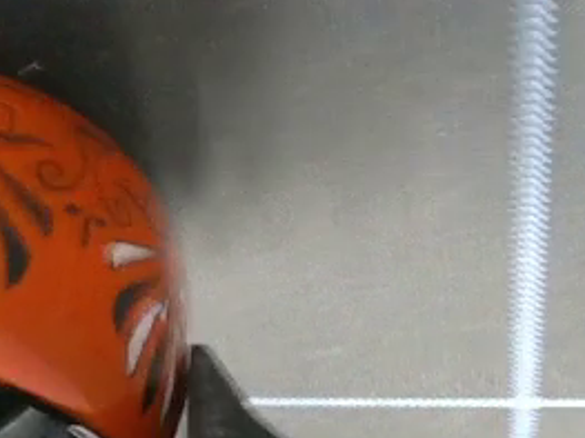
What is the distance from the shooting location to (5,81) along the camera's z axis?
0.120 meters

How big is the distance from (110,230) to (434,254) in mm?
66

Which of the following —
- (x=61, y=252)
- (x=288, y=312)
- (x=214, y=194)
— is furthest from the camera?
(x=288, y=312)

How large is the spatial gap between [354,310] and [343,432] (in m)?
0.045

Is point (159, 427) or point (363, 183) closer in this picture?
point (159, 427)

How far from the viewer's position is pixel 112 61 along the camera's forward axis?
134 mm

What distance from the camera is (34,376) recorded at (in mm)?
98

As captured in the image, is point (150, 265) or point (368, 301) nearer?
point (150, 265)

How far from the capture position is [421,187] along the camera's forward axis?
147 millimetres

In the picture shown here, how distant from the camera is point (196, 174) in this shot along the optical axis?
14.9 cm

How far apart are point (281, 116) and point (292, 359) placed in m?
0.064

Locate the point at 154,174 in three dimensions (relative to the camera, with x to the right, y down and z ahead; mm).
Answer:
(-24, -8, 150)

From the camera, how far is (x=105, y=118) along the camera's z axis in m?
0.142

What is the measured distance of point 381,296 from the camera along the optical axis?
0.167m

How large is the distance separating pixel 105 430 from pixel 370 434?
10.6 centimetres

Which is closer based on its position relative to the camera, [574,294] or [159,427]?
[159,427]

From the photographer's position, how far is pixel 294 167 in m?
0.146

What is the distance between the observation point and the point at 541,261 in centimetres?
15.7

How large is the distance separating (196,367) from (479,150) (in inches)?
2.16

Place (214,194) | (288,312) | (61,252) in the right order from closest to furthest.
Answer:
(61,252) < (214,194) < (288,312)

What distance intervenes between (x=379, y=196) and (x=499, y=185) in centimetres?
1.9

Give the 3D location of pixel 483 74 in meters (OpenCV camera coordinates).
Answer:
(0.027, -0.020, 0.131)

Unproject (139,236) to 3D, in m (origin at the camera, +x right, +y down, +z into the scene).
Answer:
(-0.021, 0.002, 0.119)
